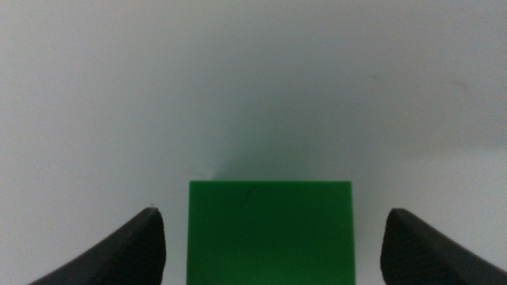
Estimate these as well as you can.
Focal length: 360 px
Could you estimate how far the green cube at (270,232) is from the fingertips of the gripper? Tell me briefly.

The distance from the fingertips to the green cube at (270,232) is 8 millimeters.

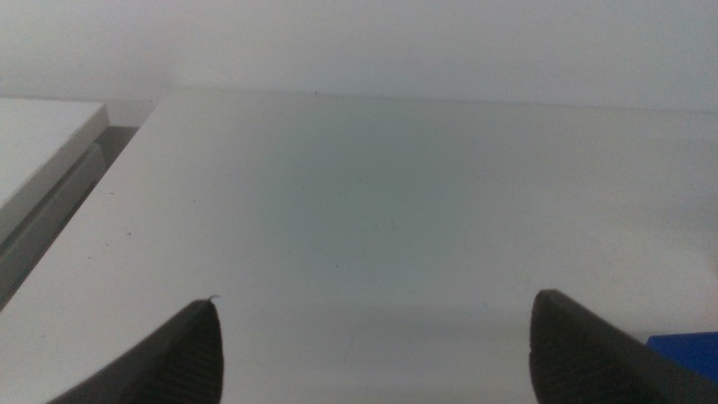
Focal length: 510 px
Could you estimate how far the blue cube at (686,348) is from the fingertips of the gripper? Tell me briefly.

The distance from the fingertips to the blue cube at (686,348) is 219 millimeters.

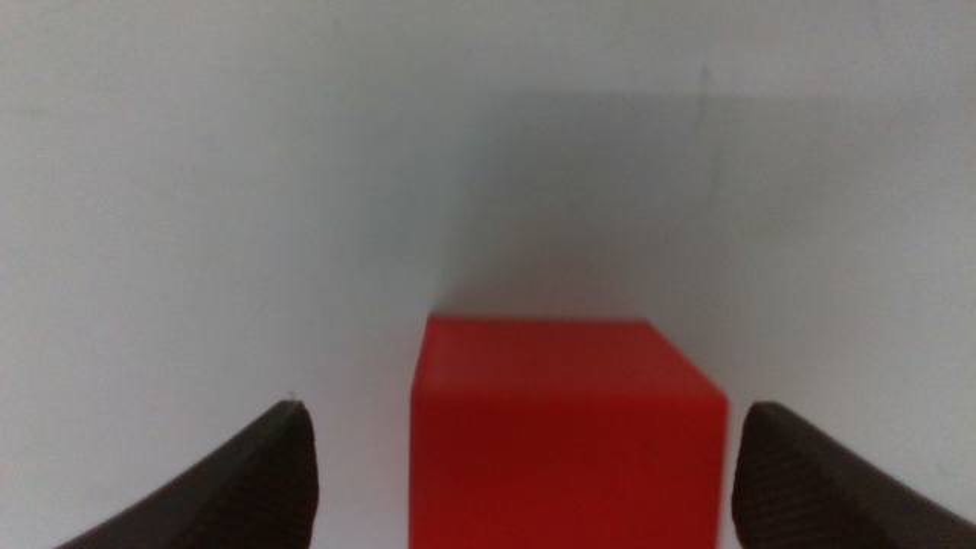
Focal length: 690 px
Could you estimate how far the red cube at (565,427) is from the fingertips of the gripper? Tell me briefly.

The distance from the fingertips to the red cube at (565,427) is 17 millimeters.

